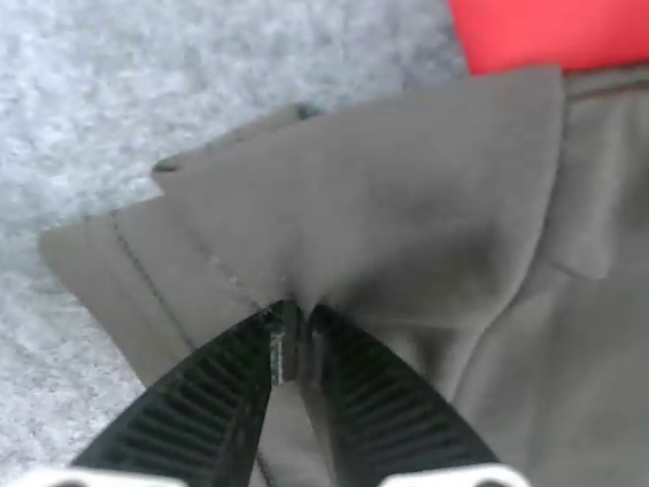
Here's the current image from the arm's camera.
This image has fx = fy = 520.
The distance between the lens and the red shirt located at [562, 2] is 6.7 centimeters.
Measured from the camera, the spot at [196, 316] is 13.0 centimeters away.
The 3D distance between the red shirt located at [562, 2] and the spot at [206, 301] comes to 9.6 centimeters.
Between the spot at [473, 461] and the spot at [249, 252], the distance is 5.9 centimeters.
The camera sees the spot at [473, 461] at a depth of 8.2 centimeters.
